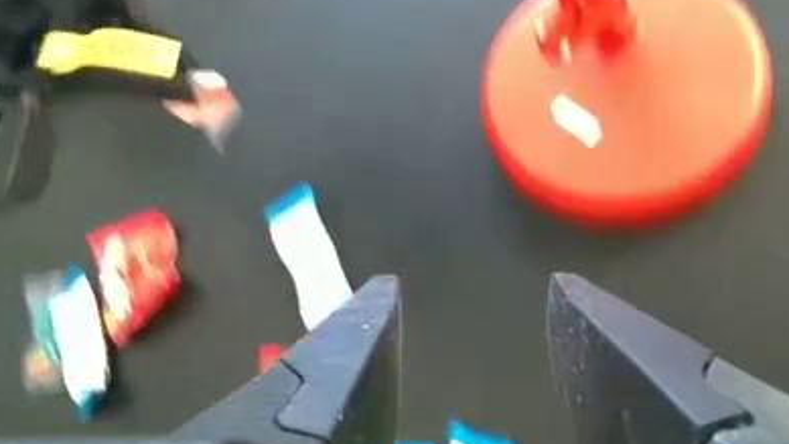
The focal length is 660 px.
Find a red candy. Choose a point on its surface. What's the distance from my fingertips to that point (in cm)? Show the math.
Where the fingertips would meet: pixel (486, 301), depth ≈ 10.9 cm
Red candy: pixel (132, 246), depth ≈ 43.6 cm
Ahead = object depth - fingertip depth = 43.6 - 10.9 = 32.7 cm
Right of the fingertips ≈ -20.3 cm
Down from the fingertips ≈ 1.9 cm
Distance = √(ahead² + right² + down²) = √(32.7² + (-20.3)² + 1.9²) = 38.5 cm
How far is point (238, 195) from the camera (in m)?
0.439
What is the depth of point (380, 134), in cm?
41.7
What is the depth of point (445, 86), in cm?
41.3
